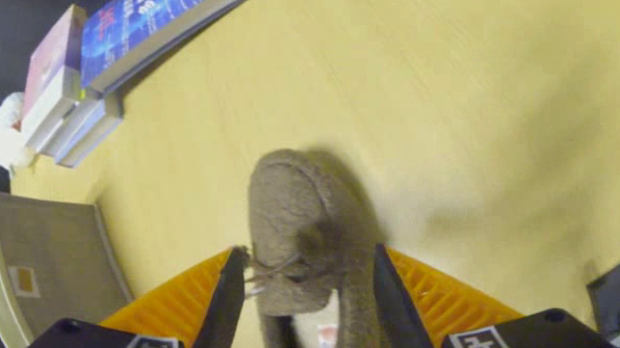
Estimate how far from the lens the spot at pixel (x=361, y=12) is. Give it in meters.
0.297 meters
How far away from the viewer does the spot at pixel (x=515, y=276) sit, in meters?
0.214 meters
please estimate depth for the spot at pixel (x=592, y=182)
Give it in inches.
7.7 inches
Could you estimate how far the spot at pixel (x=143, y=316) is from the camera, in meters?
0.093 meters
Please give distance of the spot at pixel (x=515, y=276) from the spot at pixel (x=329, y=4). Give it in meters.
0.339 meters
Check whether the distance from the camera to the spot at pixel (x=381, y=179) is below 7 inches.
no
